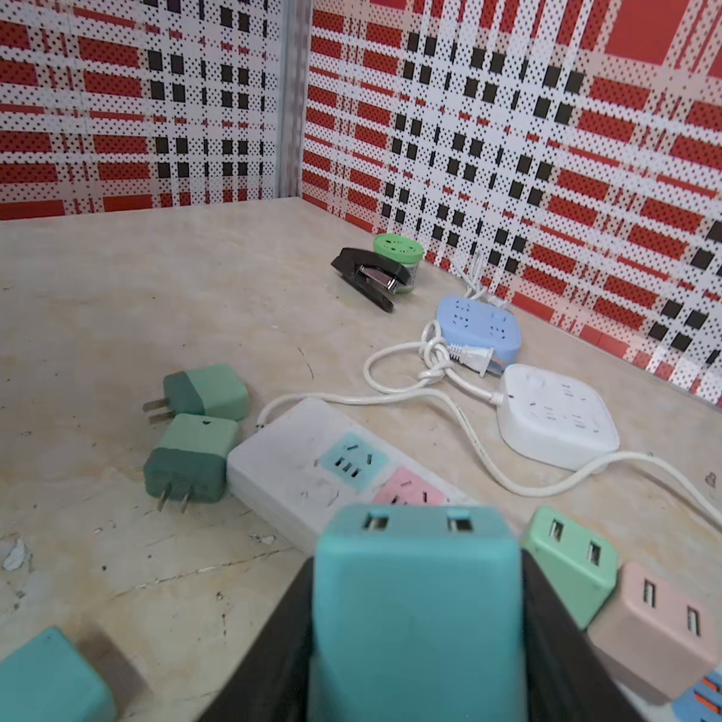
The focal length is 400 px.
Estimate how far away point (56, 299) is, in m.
0.37
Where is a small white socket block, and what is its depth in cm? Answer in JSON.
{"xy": [555, 422], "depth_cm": 33.9}
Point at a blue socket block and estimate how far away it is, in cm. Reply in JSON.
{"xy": [419, 653], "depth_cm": 7.2}
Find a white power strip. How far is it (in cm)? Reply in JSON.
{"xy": [314, 464], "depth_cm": 24.9}
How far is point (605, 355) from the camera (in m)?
0.53
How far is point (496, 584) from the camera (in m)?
0.07
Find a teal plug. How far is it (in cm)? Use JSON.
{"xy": [576, 558], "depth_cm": 18.3}
